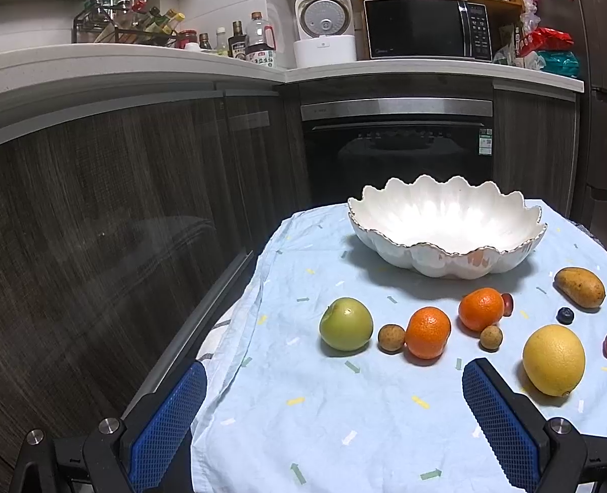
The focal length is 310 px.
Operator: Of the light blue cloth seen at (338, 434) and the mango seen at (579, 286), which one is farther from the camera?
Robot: the mango
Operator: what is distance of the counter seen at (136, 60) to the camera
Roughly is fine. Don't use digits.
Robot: eleven inches
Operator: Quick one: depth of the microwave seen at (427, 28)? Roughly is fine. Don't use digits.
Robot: thirty-two inches
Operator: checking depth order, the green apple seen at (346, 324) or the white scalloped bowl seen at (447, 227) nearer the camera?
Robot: the green apple
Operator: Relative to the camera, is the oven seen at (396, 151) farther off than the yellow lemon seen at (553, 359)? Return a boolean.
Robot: true
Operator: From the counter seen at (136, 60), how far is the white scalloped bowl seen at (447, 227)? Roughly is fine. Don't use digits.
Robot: twenty inches
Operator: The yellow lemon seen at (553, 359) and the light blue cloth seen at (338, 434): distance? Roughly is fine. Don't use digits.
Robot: seven inches
